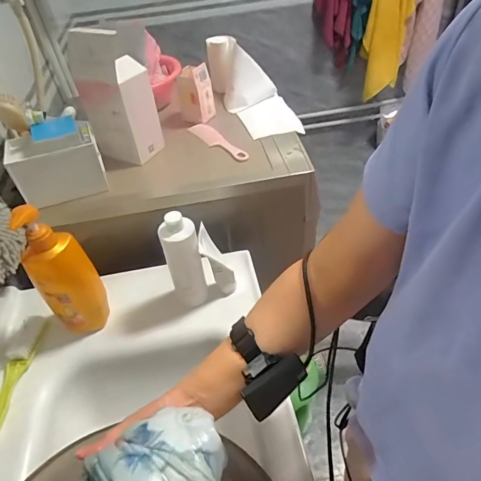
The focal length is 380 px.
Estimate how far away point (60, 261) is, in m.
0.56
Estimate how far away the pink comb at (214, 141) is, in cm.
90.1
